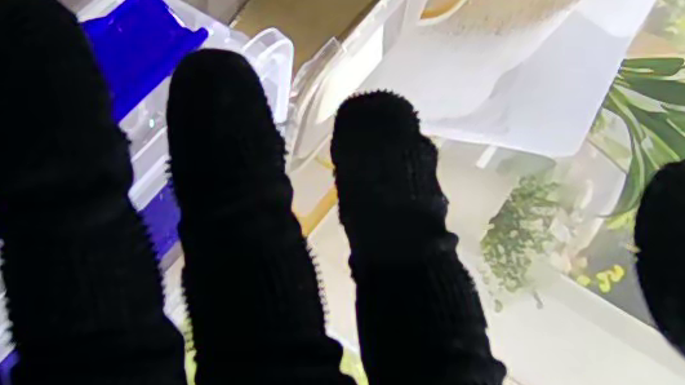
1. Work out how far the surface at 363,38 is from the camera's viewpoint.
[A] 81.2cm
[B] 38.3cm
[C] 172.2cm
B
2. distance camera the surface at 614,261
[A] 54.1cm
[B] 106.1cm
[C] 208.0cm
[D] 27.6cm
A
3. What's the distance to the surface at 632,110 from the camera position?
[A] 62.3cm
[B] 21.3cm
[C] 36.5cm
A
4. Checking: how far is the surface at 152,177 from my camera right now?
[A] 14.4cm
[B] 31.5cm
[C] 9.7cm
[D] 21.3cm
D
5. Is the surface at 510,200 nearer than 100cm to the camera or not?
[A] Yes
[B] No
A
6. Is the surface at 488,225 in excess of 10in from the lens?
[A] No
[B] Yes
B
